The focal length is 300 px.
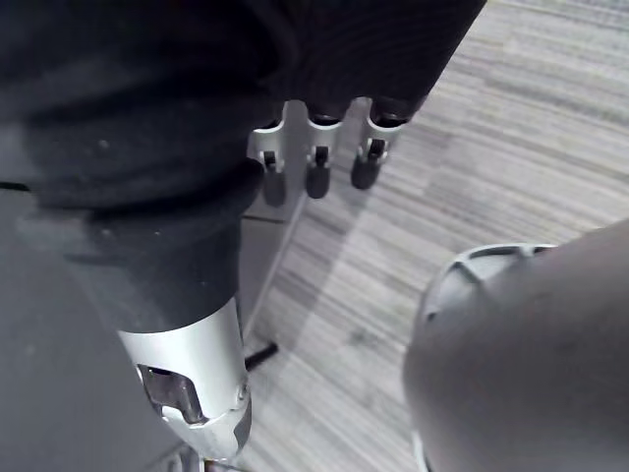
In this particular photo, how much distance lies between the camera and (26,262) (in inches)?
6.72

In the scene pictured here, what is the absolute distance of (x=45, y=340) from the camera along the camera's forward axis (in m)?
0.204

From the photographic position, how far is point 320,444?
2.232ft

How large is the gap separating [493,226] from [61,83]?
2.015ft

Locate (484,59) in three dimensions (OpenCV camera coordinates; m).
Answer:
(0.327, -0.343, 0.546)

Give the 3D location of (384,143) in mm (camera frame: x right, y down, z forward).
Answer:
(34, -45, 131)

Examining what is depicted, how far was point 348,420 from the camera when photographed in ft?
2.140

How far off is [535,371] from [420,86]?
86mm

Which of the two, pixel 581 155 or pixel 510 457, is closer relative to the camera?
pixel 510 457

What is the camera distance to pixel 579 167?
1.575 feet

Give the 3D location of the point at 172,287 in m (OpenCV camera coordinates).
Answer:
(-0.029, 0.009, 0.064)

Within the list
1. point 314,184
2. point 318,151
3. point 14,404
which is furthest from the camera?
point 14,404

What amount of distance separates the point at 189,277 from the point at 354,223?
0.607m

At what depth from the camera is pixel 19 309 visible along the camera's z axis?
180 mm

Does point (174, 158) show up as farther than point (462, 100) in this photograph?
No

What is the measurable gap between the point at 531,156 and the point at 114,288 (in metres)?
0.639

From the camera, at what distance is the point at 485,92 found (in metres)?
0.544

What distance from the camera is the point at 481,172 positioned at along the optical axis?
543 millimetres

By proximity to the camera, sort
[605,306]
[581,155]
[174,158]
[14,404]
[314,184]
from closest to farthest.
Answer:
[174,158]
[605,306]
[314,184]
[14,404]
[581,155]

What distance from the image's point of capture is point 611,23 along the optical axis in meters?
0.461

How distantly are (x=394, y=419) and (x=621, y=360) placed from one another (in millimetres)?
640

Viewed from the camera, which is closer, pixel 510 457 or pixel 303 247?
pixel 510 457

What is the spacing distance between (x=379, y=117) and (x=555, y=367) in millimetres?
93
